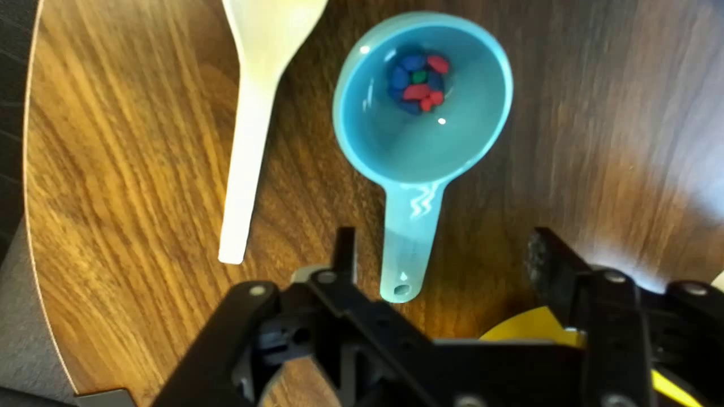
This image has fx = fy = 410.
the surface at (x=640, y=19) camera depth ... 175 mm.
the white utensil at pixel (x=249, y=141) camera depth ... 164 mm.
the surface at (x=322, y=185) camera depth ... 189 mm.
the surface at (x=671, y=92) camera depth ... 194 mm.
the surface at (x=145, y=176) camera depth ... 174 mm.
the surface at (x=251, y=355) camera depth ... 96 mm.
